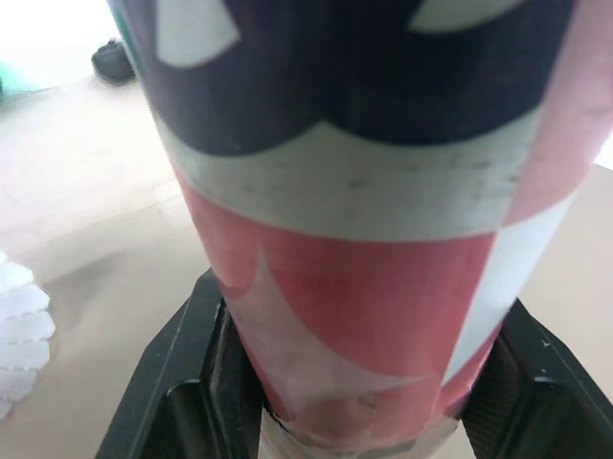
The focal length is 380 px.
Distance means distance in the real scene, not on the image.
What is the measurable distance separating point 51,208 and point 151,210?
74 millimetres

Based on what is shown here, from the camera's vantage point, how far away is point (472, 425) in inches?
2.67

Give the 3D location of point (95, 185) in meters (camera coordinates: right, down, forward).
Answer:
(-0.143, -0.030, 0.253)

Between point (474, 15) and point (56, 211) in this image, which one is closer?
point (474, 15)

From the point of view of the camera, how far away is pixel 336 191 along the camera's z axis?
1.59 inches

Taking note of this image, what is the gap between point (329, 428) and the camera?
0.194 feet

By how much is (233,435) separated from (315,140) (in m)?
0.047

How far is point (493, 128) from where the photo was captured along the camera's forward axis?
3.8 cm

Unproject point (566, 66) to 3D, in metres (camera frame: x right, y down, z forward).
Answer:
(0.025, -0.016, 0.036)

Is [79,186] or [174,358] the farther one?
[79,186]

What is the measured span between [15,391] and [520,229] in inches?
6.66

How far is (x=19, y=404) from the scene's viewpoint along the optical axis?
0.131m

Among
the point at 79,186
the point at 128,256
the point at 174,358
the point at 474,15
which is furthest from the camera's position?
the point at 79,186

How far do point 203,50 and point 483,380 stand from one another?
6.7 cm

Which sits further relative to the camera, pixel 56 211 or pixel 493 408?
pixel 56 211

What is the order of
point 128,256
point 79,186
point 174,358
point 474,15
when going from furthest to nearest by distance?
point 79,186, point 128,256, point 174,358, point 474,15

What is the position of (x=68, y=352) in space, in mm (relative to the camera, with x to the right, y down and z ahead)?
(-93, 48, 146)

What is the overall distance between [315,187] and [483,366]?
0.047 m

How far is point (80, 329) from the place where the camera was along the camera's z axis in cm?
15.4

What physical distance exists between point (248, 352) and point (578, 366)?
53 millimetres

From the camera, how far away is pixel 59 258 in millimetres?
194

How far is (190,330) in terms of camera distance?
6.2 cm

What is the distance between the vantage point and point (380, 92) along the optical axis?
0.115ft
